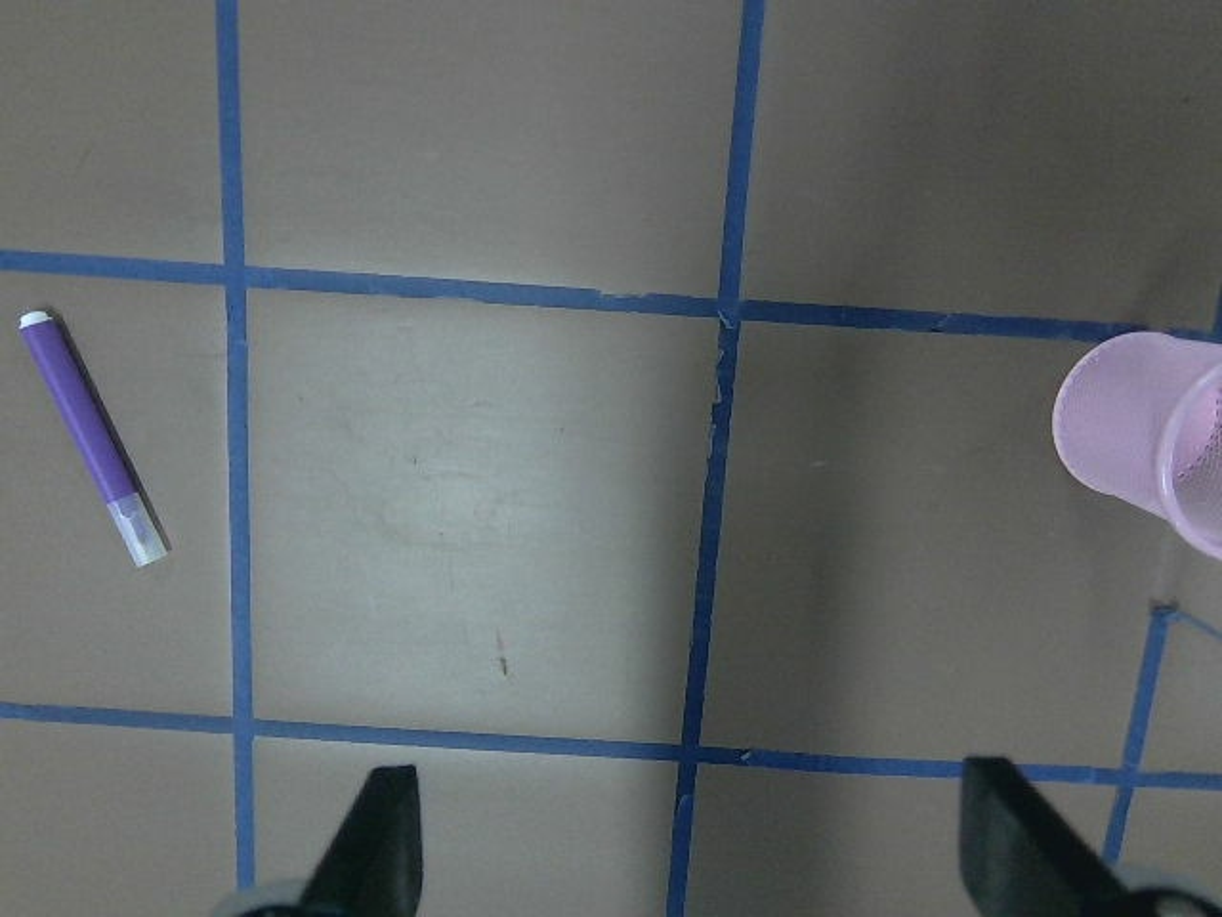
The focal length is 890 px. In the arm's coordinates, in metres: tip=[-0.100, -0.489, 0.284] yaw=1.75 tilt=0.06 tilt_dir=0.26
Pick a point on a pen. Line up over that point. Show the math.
Pen: at (92, 442)
Where the gripper would land: (641, 478)
Error right in the image: about -0.270 m
Error up in the image: about 0.025 m
Image right, in the arm's axes = (cos(yaw), sin(yaw)) = (cos(1.75), sin(1.75)) = (-0.178, 0.984)
Image up, in the arm's axes = (-sin(yaw), cos(yaw)) = (-0.984, -0.178)
Move = error right * image right + error up * image up = -0.270 * (-0.178, 0.984) + 0.025 * (-0.984, -0.178) = (0.023, -0.270) m
New position = tip + move = (-0.100, -0.489) + (0.023, -0.270) = (-0.077, -0.759) m
Length of the move = sqrt(0.023^2 + (-0.270)^2) = 0.271 m
Lined up before the move (within 0.02 m)? 0.271 >= 0.02, so no
